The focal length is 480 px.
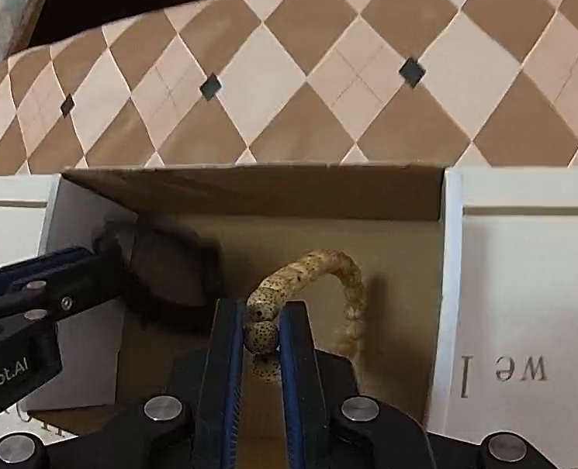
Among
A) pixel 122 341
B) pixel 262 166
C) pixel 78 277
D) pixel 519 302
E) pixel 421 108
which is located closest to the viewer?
pixel 78 277

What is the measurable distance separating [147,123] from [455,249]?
210 millimetres

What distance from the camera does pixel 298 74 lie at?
0.26 metres

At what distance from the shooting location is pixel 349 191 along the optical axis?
0.20 m

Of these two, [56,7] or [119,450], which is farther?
[56,7]

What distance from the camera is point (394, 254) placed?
8.80 inches

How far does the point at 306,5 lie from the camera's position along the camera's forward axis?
26.8 cm

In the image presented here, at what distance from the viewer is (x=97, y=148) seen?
0.29 meters

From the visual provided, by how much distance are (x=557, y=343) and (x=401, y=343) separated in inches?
2.97

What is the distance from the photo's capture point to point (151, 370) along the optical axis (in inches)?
9.75

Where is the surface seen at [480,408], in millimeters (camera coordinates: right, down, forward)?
(89, 81, 199)

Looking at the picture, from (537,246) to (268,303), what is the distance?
0.478 ft

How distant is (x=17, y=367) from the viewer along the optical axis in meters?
0.11

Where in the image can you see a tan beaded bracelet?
(347, 275)

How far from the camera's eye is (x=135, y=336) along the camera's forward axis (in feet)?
0.83

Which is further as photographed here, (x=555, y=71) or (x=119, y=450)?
(x=555, y=71)

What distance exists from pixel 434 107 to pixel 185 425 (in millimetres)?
208

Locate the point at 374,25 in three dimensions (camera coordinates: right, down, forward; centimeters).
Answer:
(5.0, -11.8, 25.2)
